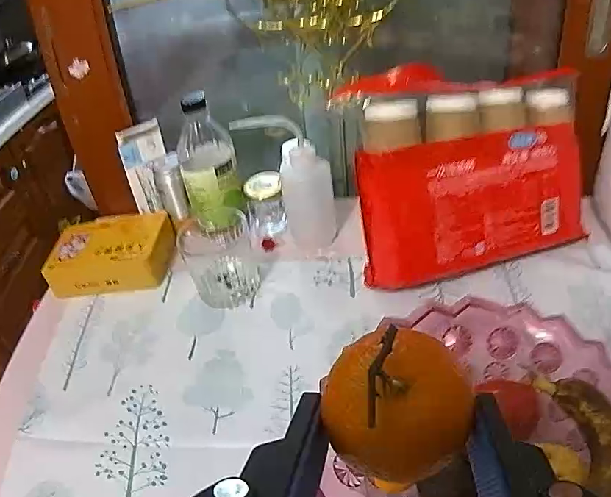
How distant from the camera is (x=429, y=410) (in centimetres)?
9.5

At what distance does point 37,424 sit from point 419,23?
26.40 inches

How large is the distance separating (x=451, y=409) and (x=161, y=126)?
0.632 m

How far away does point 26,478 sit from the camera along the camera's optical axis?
377 millimetres

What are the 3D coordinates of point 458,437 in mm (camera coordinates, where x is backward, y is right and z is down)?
(-97, 36, 45)

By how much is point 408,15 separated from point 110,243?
0.486 m

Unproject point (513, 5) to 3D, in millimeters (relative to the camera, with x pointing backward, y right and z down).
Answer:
(-491, 256, -332)

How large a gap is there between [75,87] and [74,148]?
0.393 ft

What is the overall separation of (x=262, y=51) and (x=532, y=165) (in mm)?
377

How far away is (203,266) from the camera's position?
0.487 m

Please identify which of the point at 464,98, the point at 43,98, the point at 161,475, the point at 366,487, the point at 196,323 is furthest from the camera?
the point at 43,98

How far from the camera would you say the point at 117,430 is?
0.415 m

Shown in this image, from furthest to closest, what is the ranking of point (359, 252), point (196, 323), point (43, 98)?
point (43, 98), point (359, 252), point (196, 323)

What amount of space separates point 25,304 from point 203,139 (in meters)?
1.250

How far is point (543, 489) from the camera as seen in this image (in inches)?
2.69

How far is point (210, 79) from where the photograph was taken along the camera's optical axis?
1.964 ft

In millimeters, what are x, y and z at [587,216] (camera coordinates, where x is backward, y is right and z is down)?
(-561, 401, -55)

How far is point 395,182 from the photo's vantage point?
0.440 metres

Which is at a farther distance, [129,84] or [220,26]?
[129,84]

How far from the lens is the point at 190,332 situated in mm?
503

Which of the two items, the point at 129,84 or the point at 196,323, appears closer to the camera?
the point at 196,323

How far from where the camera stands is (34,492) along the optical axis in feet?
1.197

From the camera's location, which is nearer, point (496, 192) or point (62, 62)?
point (496, 192)
